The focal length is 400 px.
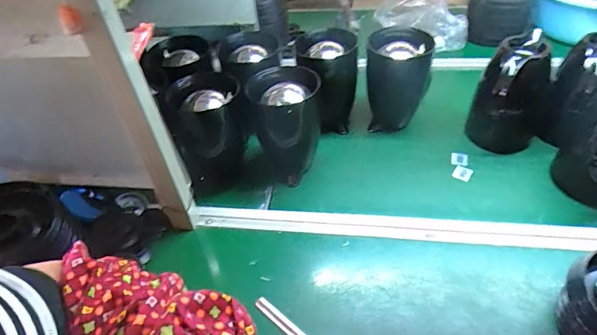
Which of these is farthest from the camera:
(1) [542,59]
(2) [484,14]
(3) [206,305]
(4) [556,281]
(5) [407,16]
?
(5) [407,16]

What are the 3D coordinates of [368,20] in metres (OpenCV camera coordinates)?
(0.218, -0.460, 1.259)

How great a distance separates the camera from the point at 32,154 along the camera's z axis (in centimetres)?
72.5

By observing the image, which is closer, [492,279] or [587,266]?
[587,266]

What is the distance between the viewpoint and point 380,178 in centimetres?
77.1

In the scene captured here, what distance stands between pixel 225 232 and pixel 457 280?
1.271 ft

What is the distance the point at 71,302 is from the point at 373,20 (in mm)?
1168

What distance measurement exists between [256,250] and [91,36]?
39.4 centimetres

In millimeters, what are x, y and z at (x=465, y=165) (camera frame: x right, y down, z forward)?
(321, -3, 777)

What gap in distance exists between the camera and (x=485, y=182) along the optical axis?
0.753m

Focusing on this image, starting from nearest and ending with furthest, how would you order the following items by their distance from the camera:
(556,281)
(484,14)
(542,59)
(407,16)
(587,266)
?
(587,266), (556,281), (542,59), (484,14), (407,16)

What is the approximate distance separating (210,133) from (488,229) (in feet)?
1.683

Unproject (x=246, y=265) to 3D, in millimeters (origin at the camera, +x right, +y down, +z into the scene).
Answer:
(-84, 161, 657)

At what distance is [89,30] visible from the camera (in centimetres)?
46.8

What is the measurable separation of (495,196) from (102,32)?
0.672 metres

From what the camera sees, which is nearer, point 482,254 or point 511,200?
point 482,254

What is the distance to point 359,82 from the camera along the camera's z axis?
849 millimetres

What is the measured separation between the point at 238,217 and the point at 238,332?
0.455 meters

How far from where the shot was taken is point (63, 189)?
0.728 meters

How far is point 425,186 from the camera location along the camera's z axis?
748 mm

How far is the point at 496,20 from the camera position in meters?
1.078

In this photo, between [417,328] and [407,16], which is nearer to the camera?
[417,328]

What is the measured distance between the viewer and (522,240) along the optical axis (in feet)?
2.155
